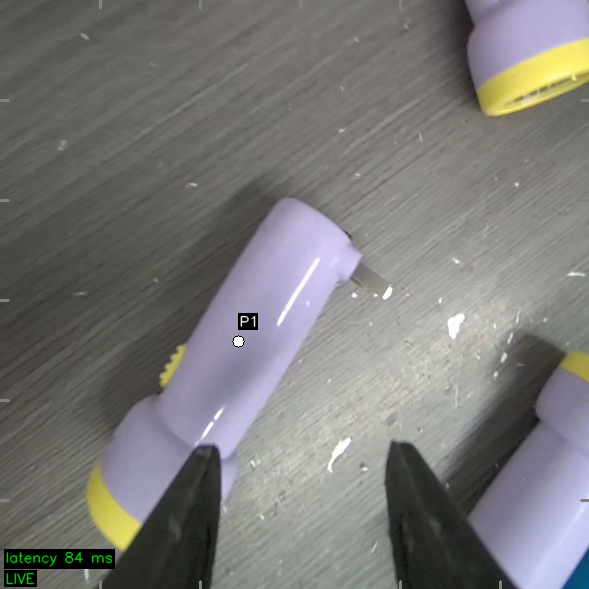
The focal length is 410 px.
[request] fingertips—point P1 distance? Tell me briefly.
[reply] About 0.048 m.
